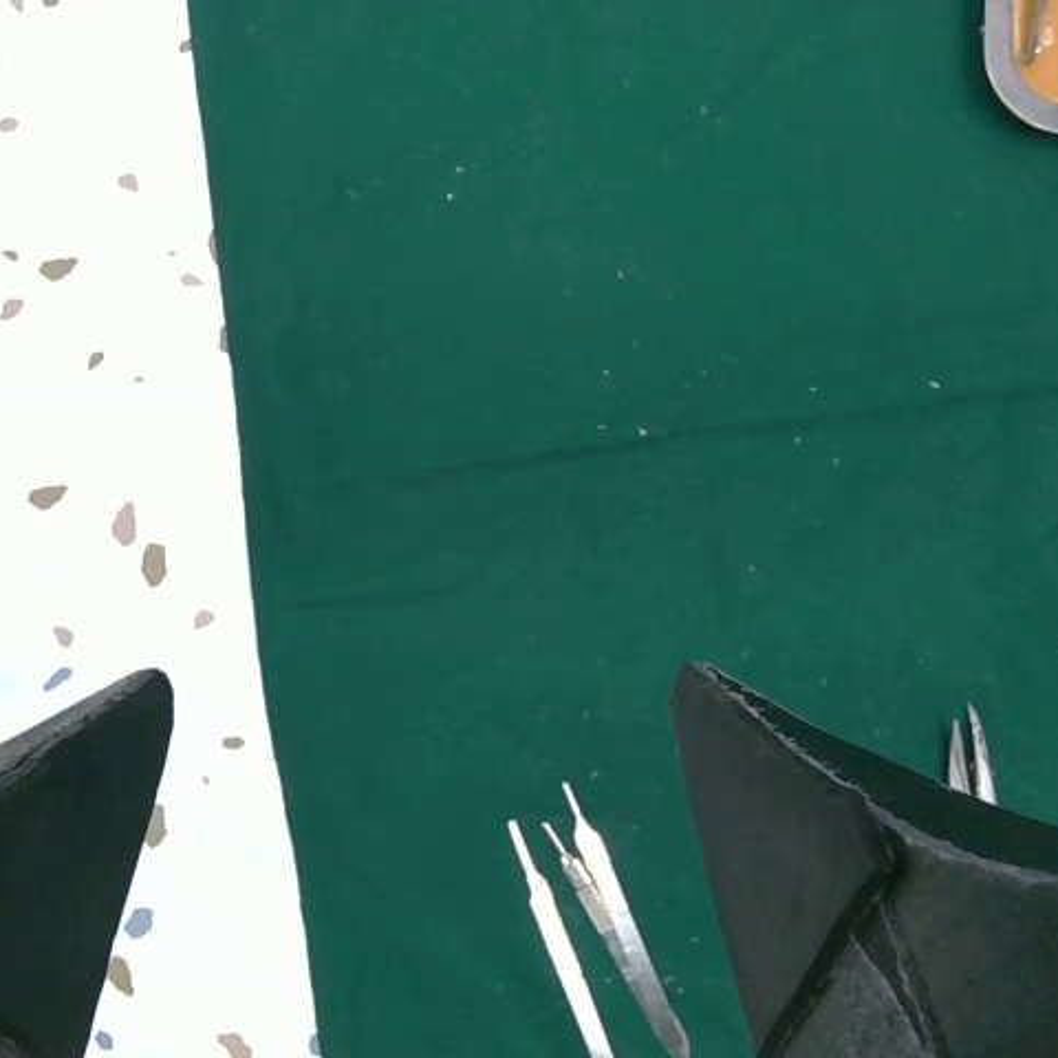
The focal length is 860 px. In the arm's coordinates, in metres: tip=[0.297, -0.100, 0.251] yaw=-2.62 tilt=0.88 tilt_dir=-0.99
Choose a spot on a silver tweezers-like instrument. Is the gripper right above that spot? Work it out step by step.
Silver tweezers-like instrument: pixel (591, 871)
Spot straight below the gripper: (479, 610)
Offset right in the image: about 0.051 m
Offset up in the image: about -0.114 m
Image right, in the arm's axes = (cos(yaw), sin(yaw)) = (cos(-2.62), sin(-2.62)) = (-0.867, -0.498)
Image up, in the arm's axes = (-sin(yaw), cos(yaw)) = (0.498, -0.867)
Move = offset right * image right + offset up * image up = 0.051 * (-0.867, -0.498) + (-0.114) * (0.498, -0.867) = (-0.101, 0.073) m
Goal = tip + move = (0.297, -0.100) + (-0.101, 0.073) = (0.196, -0.027) m
Length of the move = sqrt((-0.101)^2 + 0.073^2) = 0.125 m
Lined up (within 0.02 m)? 0.125 >= 0.02, so no
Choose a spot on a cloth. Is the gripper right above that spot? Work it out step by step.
Cloth: pixel (673, 331)
Spot straight below the gripper: (479, 610)
Offset right in the image: about 0.086 m
Offset up in the image: about 0.124 m
Image right, in the arm's axes = (cos(yaw), sin(yaw)) = (cos(-2.62), sin(-2.62)) = (-0.867, -0.498)
Image up, in the arm's axes = (-sin(yaw), cos(yaw)) = (0.498, -0.867)
Move = offset right * image right + offset up * image up = 0.086 * (-0.867, -0.498) + 0.124 * (0.498, -0.867) = (-0.013, -0.150) m
Goal = tip + move = (0.297, -0.100) + (-0.013, -0.150) = (0.284, -0.250) m
Length of the move = sqrt((-0.013)^2 + (-0.150)^2) = 0.151 m
Lined up (within 0.02 m)? 0.151 >= 0.02, so no
